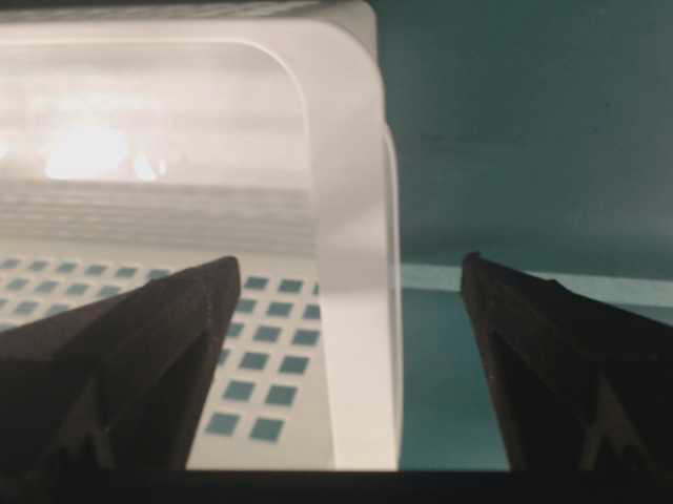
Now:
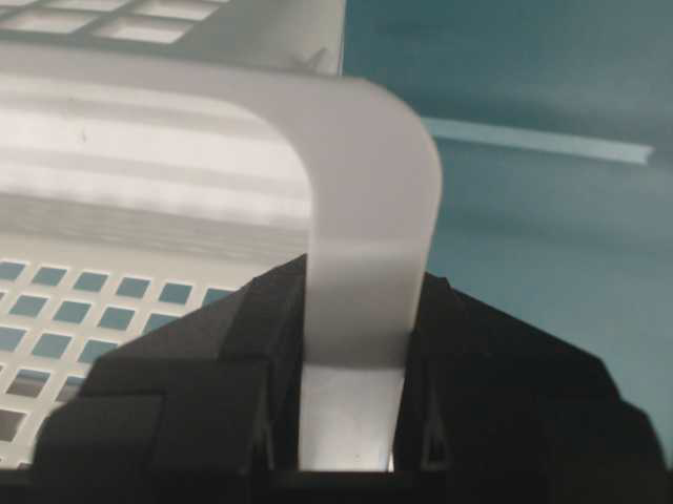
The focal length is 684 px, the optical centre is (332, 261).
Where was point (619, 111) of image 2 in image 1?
out of view
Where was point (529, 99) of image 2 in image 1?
[633, 231]
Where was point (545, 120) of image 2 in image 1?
[665, 261]
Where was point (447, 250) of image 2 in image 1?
hidden
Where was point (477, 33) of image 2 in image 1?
[530, 140]
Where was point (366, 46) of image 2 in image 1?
hidden
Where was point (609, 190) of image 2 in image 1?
out of view
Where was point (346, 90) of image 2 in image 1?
moved
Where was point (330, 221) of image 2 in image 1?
moved
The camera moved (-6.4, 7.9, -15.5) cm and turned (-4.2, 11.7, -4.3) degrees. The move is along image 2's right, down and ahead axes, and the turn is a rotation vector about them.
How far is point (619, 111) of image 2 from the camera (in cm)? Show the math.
Same point in image 1: out of view, so can't triangulate
Depth by eye ≈ 43.7 cm
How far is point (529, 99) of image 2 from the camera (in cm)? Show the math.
Same point in image 1: (633, 231)
Lens distortion: small
Corrected for the turn = (633, 231) rotated by (4.2, -11.7, 4.3) degrees = (482, 200)
Shift in y = 200 - 99 = 101 px
Pixels from centre = 200 - 261 = -61 px
Depth = (focal length * move down - pixels from centre * move ahead) / shift = (684 * 7.9 - (-61) * (-15.5)) / 101 = (5403.6 - 945.5) / 101 = 4458.1 / 101 = 44.1 cm
